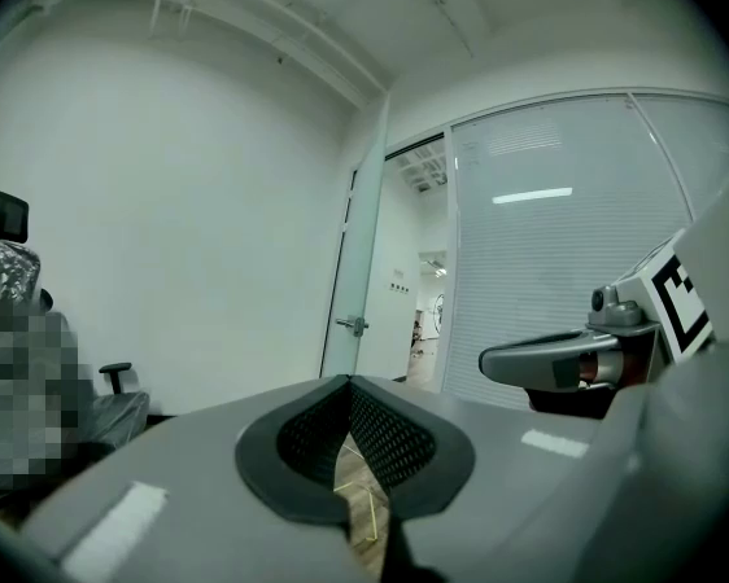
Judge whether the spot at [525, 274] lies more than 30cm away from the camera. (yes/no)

Yes

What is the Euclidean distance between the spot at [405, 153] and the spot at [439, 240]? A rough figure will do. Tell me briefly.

About 153cm apart.

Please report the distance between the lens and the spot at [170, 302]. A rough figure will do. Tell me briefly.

Close to 83cm.

